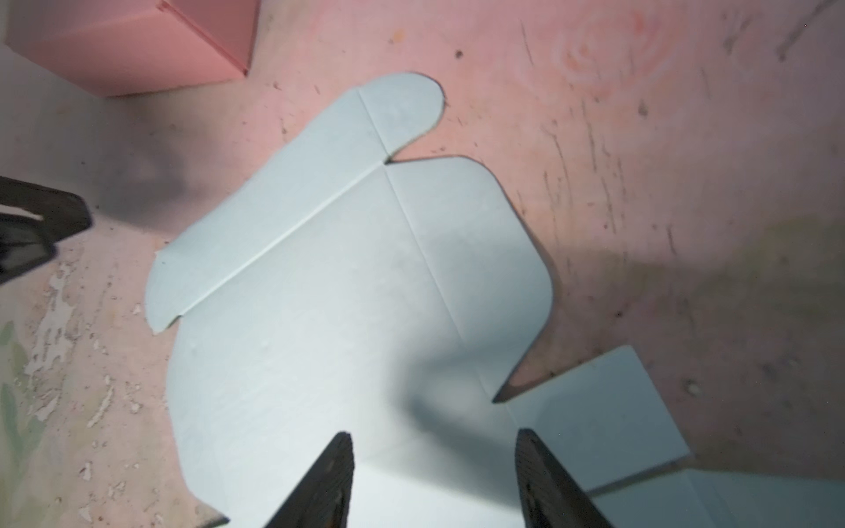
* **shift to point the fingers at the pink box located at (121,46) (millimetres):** 162 left, 118 up
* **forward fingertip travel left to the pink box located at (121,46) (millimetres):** 134
